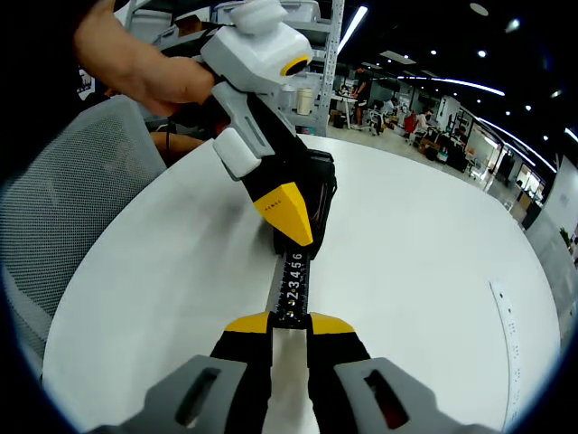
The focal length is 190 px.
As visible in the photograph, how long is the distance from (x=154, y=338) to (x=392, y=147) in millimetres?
3948

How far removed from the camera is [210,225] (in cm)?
20.3

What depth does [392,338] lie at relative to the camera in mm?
123

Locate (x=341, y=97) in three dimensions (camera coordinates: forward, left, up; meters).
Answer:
(3.300, -1.034, 2.700)

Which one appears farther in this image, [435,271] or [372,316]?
[435,271]

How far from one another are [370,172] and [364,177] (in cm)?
3.9

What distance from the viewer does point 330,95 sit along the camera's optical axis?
0.77 metres

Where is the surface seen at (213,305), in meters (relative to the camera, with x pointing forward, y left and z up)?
(0.135, 0.064, -0.065)

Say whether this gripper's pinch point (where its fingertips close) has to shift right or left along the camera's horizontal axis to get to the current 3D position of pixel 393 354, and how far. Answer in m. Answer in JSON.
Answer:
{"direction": "right", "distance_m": 0.077}

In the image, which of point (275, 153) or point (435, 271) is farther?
point (435, 271)

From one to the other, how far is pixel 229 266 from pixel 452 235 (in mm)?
334

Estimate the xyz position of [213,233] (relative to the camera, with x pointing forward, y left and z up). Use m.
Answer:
(0.195, 0.086, -0.010)

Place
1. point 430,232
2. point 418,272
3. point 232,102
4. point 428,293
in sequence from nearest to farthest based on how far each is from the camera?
point 232,102
point 428,293
point 418,272
point 430,232

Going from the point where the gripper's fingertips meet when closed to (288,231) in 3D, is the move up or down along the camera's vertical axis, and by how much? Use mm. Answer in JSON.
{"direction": "up", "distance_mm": 56}

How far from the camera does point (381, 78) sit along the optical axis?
12.754ft

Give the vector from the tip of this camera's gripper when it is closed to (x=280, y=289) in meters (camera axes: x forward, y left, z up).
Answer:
(0.005, 0.013, 0.015)

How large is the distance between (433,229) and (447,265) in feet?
0.24

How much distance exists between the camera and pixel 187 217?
0.683 feet

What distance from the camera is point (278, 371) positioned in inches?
4.07

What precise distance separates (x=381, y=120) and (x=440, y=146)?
1.59m

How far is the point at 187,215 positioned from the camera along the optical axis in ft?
0.69

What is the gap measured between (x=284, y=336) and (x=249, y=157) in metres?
0.13

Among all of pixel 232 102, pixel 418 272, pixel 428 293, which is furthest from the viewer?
pixel 418 272

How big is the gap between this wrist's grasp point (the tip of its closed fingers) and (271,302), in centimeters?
2.9

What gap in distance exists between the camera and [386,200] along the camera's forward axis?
283mm

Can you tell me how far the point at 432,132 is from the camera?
10.932 feet
